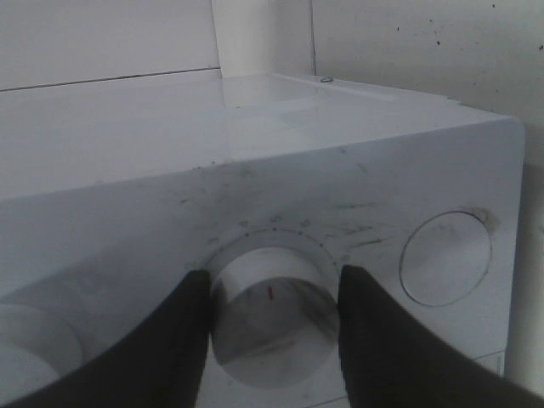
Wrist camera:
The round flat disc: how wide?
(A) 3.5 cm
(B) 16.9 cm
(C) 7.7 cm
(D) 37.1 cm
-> A
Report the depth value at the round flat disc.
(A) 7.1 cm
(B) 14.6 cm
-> B
